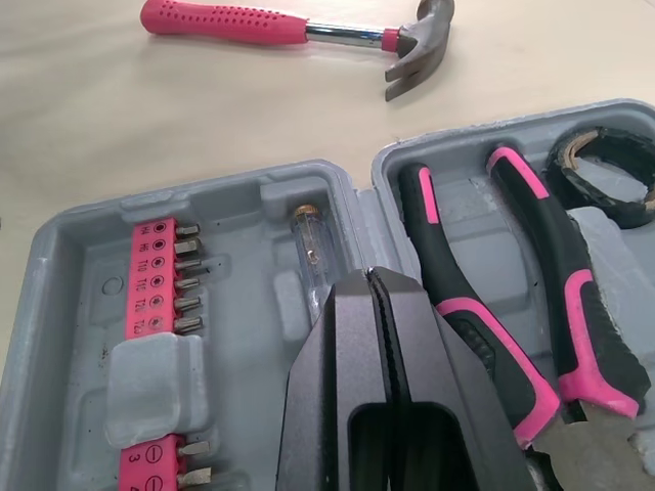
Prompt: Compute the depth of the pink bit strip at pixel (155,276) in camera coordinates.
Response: That's 13.9 cm.

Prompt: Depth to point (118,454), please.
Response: I'd estimate 12.1 cm.

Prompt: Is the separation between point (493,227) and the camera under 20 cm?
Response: Yes

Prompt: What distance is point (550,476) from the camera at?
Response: The depth is 10.5 cm.

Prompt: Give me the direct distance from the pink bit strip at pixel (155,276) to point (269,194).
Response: Around 5.1 cm.

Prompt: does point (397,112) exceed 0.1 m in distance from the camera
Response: Yes

